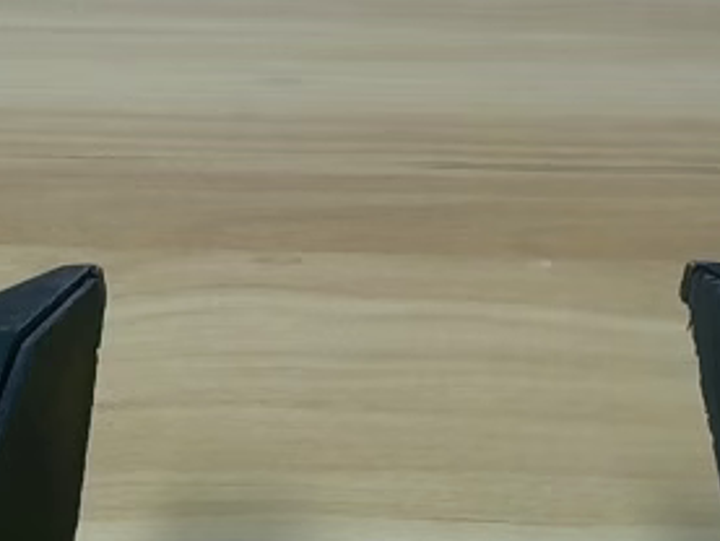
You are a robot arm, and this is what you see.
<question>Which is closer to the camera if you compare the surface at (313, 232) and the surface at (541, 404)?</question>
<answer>I'd say the surface at (541, 404).</answer>
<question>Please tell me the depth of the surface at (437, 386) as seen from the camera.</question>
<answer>Close to 7.3 in.</answer>
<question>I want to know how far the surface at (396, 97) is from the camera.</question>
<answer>It's 10.9 in away.</answer>
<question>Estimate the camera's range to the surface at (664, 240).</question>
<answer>Approximately 8.9 in.</answer>
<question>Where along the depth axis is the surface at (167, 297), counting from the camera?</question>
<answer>It's 7.9 in away.</answer>
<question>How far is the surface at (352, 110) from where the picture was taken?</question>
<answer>I'd say 10.6 in.</answer>
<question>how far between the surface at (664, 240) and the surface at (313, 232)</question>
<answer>Approximately 3.0 in.</answer>
